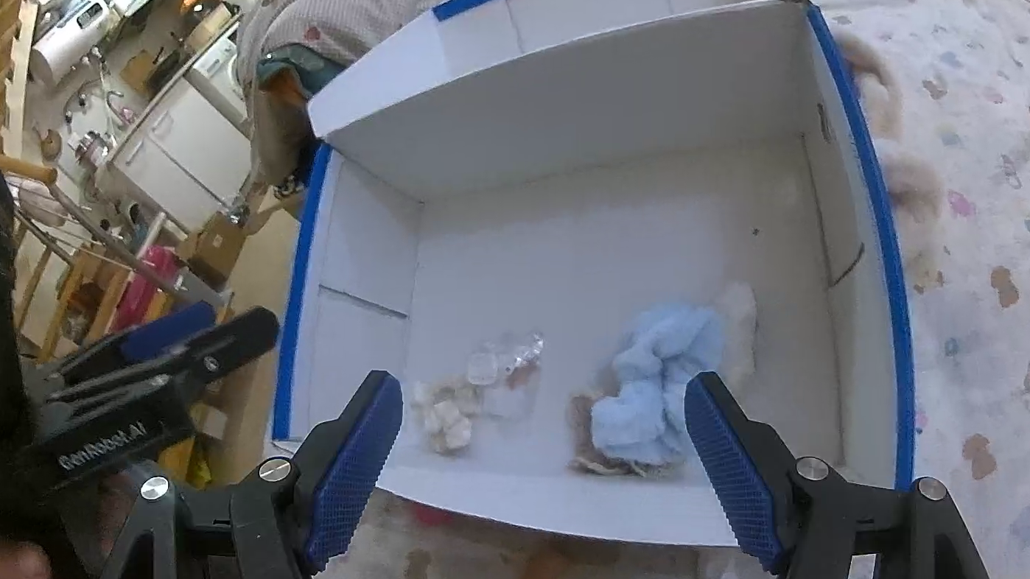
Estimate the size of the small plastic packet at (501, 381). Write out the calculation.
Real span ≈ 6.0 cm
Opposite edges: (498, 417), (507, 333)
Span in pixels = √((507 − 498)² + (417 − 333)²) = 84 px
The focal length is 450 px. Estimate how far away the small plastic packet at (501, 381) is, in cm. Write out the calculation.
Distance from the camera = focal length × real span ÷ span in pixels = 450 × 6.0 ÷ 84 = 32.1 cm
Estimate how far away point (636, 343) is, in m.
0.230
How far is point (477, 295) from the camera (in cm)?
34.4
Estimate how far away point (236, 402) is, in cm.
125.8
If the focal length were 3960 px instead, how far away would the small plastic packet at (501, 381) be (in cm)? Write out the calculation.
Distance from the camera = focal length × real span ÷ span in pixels = 3960 × 6.0 ÷ 84 = 282.9 cm
